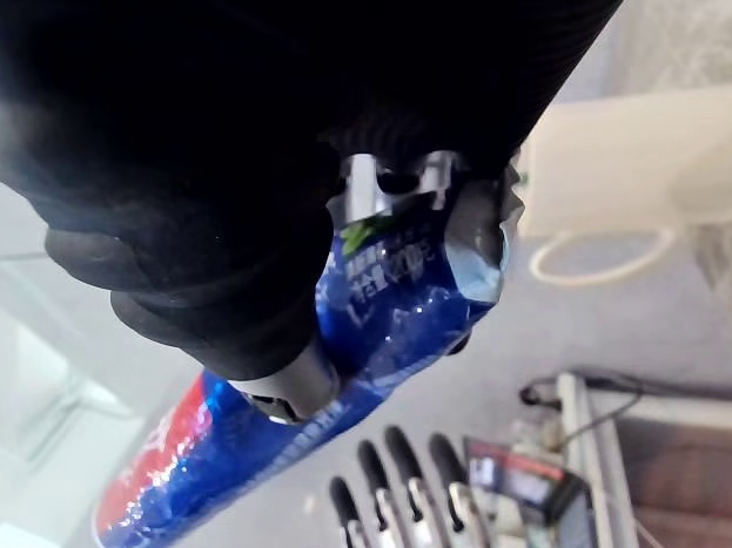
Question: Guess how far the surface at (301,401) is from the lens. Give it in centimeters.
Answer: 8.2 centimeters or so.

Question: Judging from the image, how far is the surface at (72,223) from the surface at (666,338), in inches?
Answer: Best guess: 39.2 inches.

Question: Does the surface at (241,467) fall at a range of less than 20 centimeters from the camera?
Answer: Yes

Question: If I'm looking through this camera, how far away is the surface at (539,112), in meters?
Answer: Its depth is about 0.077 meters.

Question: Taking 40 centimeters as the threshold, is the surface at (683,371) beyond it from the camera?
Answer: Yes

